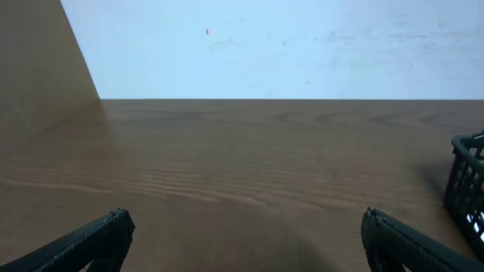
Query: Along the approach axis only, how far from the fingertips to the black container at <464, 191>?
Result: 13.7cm or so.
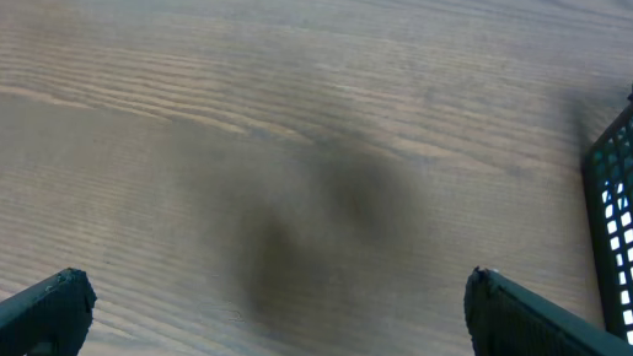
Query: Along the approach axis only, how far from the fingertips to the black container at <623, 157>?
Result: 17.3cm or so.
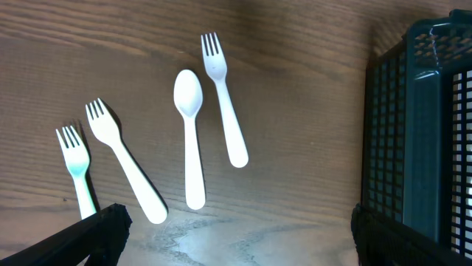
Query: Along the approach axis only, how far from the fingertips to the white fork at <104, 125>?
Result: 17.5cm or so.
